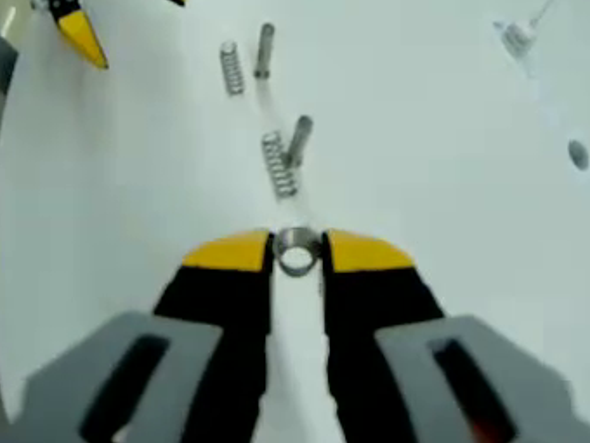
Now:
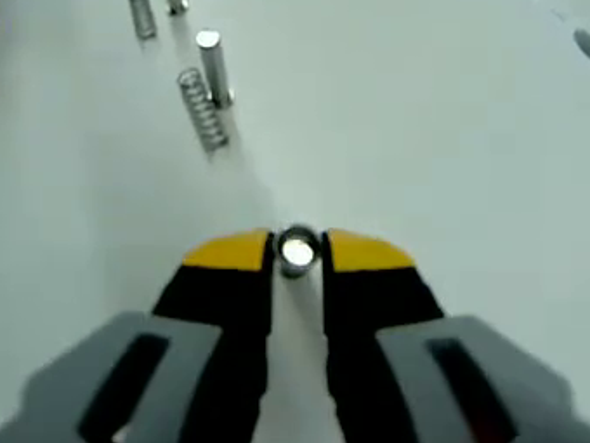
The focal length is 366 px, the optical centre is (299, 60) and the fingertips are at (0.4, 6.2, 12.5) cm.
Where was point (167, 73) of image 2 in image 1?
[250, 129]
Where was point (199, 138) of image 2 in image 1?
[271, 184]
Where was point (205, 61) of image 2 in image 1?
[287, 128]
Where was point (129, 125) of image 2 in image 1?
[215, 166]
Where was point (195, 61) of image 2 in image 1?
[276, 124]
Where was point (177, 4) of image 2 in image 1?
[263, 68]
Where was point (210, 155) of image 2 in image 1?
[279, 199]
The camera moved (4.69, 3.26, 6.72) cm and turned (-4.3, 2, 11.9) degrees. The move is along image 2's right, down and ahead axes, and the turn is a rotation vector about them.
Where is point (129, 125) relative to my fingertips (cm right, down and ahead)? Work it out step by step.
In image 1: (215, 166)
Lens distortion: too large to triangulate
Estimated depth ≈ 20.6 cm
Right of the camera ≈ -10.5 cm
Down from the camera ≈ 4.0 cm
Offset = (right, down, depth) - fingertips = (-10.5, 4.0, 20.6) - (0.4, 6.2, 12.5) = (-10.9, -2.2, 8.1) cm
Between the fingers? no
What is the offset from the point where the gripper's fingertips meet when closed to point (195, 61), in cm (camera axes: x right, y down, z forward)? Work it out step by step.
In image 1: (276, 124)
Lens distortion: small
Without the rotation = (276, 124) rotated by (4.3, -2, -11.9) degrees = (274, 101)
Shift in x = 274 - 195 = 79 px
Pixels from centre = 274 - 299 = -25 px
Depth = (focal length * move right - pixels from centre * move ahead) / shift = (366 * 4.69 - (-25) * 6.72) / 79 = (1716.54 - (-168)) / 79 = 1884.54 / 79 = 23.9 cm
Right of the camera ≈ -7.0 cm
Down from the camera ≈ 0.0 cm
Offset = (right, down, depth) - fingertips = (-7.0, 0.0, 23.9) - (0.4, 6.2, 12.5) = (-7.4, -6.2, 11.4) cm
Between the fingers? no
